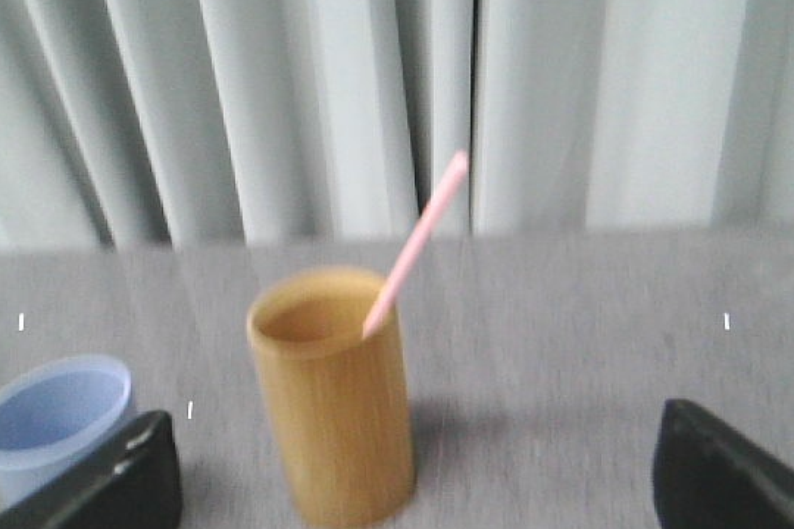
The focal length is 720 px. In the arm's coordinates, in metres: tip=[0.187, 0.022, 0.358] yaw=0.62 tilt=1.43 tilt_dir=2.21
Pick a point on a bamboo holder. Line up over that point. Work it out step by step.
Bamboo holder: pixel (333, 384)
Spot straight below the gripper: below the picture
Error right in the picture ≈ -0.070 m
Error up in the picture ≈ 0.210 m
Picture right, in the arm's axes = (cos(yaw), sin(yaw)) = (cos(0.62), sin(0.62)) = (0.814, 0.581)
Picture up, in the arm's axes = (-sin(yaw), cos(yaw)) = (-0.581, 0.814)
Move = error right × picture right + error up × picture up = -0.070 × (0.814, 0.581) + 0.210 × (-0.581, 0.814) = (-0.179, 0.130) m
Goal = tip + move = (0.187, 0.022) + (-0.179, 0.130) = (0.008, 0.152) m
Distance to move = √((-0.179)² + 0.130²) = 0.221 m
Lined up before the move (within 0.02 m)? 0.221 ≥ 0.02, so no
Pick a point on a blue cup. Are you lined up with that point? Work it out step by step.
Blue cup: pixel (55, 413)
Spot straight below the gripper: below the picture
Error right in the picture ≈ -0.240 m
Error up in the picture ≈ 0.239 m
Picture right, in the arm's axes = (cos(yaw), sin(yaw)) = (cos(0.62), sin(0.62)) = (0.814, 0.581)
Picture up, in the arm's axes = (-sin(yaw), cos(yaw)) = (-0.581, 0.814)
Move = error right × picture right + error up × picture up = -0.240 × (0.814, 0.581) + 0.239 × (-0.581, 0.814) = (-0.334, 0.055) m
Goal = tip + move = (0.187, 0.022) + (-0.334, 0.055) = (-0.147, 0.077) m
Distance to move = √((-0.334)² + 0.055²) = 0.338 m
Lined up (within 0.02 m)? 0.338 ≥ 0.02, so no
